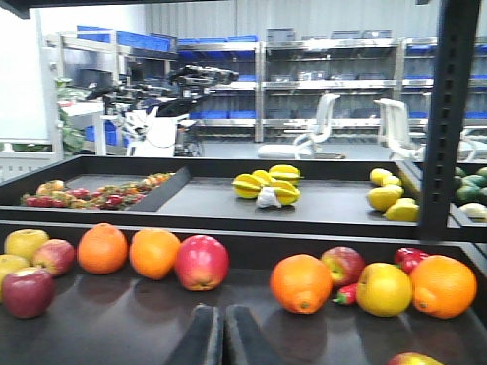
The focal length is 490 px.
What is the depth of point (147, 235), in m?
0.900
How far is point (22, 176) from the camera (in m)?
1.515
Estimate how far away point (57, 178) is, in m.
1.688
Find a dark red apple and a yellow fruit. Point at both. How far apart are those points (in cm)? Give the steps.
Dark red apple: pixel (30, 285), depth ≈ 75.0 cm
Yellow fruit: pixel (384, 285), depth ≈ 73.2 cm
Difference in the image plane ≈ 53.7 cm
Depth difference = 75.0 - 73.2 = 1.8 cm
Total distance = √(difference in the image plane² + depth difference²) = √(53.7² + 1.8²) = 53.7 cm
